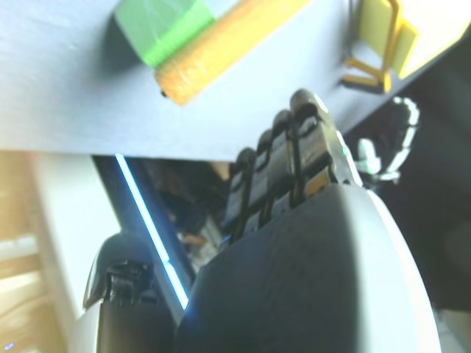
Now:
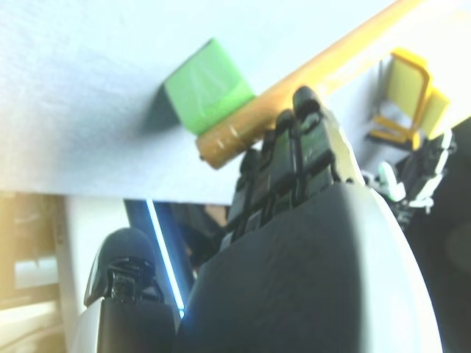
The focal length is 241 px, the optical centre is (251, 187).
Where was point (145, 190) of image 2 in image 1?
[112, 144]
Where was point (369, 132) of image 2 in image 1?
[342, 77]
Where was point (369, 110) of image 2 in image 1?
[340, 51]
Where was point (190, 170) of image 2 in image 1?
[159, 120]
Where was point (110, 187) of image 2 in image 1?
[73, 140]
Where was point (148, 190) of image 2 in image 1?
[116, 143]
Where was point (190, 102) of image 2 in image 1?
[144, 29]
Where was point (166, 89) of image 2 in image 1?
[117, 17]
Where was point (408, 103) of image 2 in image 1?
[378, 39]
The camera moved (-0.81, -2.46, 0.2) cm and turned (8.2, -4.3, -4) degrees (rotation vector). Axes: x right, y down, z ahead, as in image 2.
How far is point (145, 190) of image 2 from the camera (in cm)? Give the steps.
Same point in image 1: (112, 144)
Lens distortion: small
Corrected for the turn = (112, 144) rotated by (-8.2, 4.3, 4) degrees = (139, 171)
Parallax in y = 171 - 190 = -19 px
Pixels from centre = 171 - 187 = -16 px
Depth = (focal length * move down - pixels from centre * move ahead) / parallax = (241 * (-2.46) - (-16) * 0.2) / (-19) = (-592.86 - (-3.2)) / (-19) = -589.66 / (-19) = 31.0 cm
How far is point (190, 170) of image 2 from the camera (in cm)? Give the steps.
Same point in image 1: (159, 120)
Lens distortion: small
Corrected for the turn = (159, 120) rotated by (-8.2, 4.3, 4) degrees = (185, 152)
Parallax in y = 152 - 170 = -18 px
Pixels from centre = 152 - 187 = -35 px
Depth = (focal length * move down - pixels from centre * move ahead) / parallax = (241 * (-2.46) - (-35) * 0.2) / (-18) = (-592.86 - (-7)) / (-18) = -585.86 / (-18) = 32.5 cm
